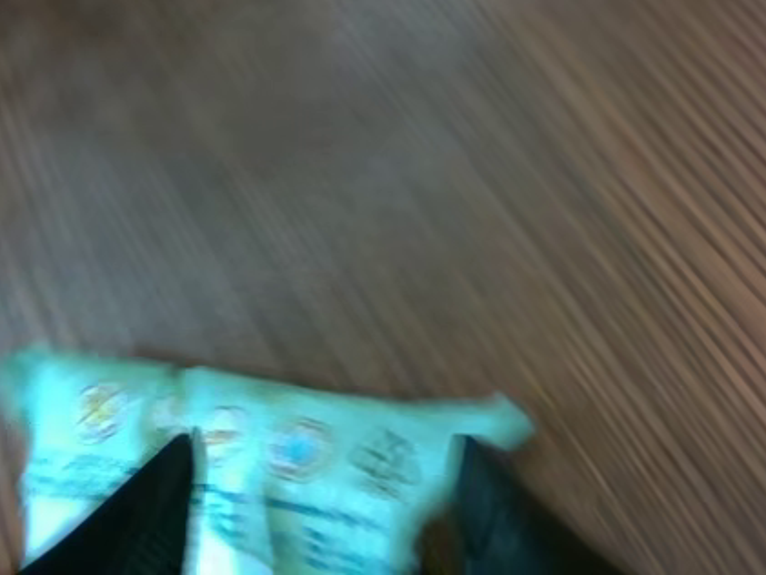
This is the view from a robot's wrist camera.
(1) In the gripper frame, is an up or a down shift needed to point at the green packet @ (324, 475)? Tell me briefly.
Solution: Move the gripper down.
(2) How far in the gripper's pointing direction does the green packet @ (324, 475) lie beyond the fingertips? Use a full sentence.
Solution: Counting only the direction the gripper points, the green packet @ (324, 475) is ahead of the jaw tips by 2 centimetres.
